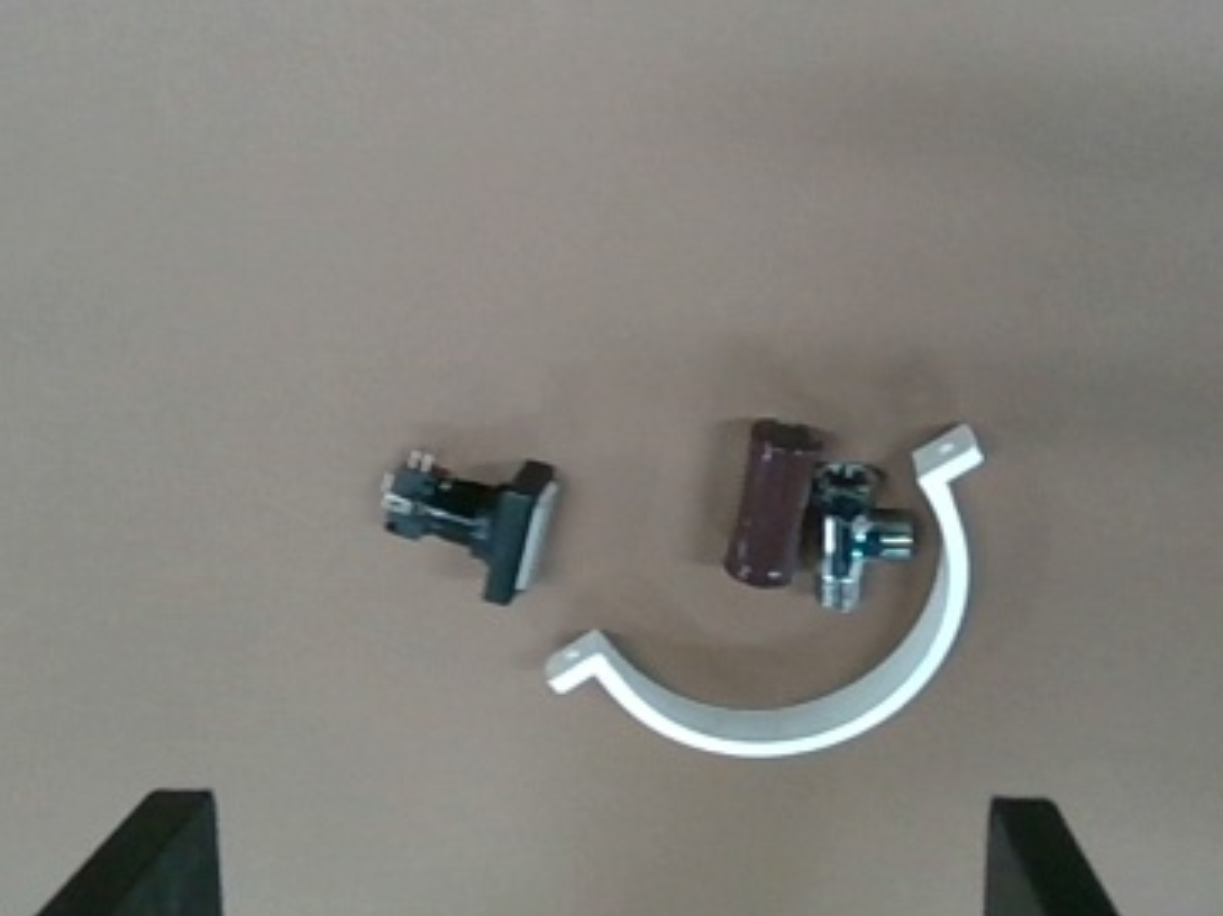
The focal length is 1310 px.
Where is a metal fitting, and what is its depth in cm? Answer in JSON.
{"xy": [843, 540], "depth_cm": 51.8}
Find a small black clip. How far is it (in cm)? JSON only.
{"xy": [476, 516], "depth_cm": 50.8}
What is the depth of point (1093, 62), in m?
0.475
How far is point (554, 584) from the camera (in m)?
0.543
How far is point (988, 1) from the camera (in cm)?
46.8
